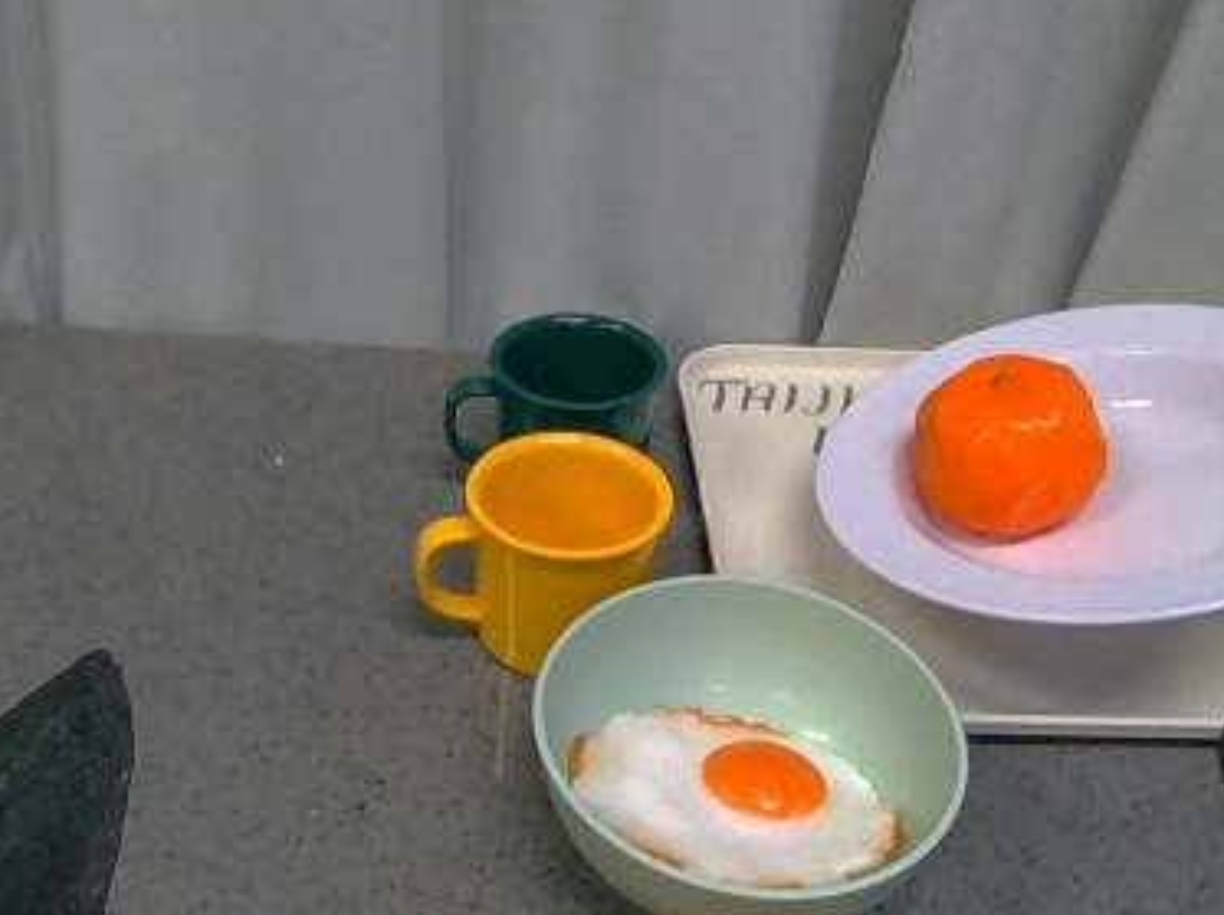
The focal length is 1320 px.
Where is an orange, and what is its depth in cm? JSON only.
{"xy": [1012, 450], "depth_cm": 49.4}
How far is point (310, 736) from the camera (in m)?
0.464
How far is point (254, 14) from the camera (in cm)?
60.2
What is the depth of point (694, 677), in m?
0.462
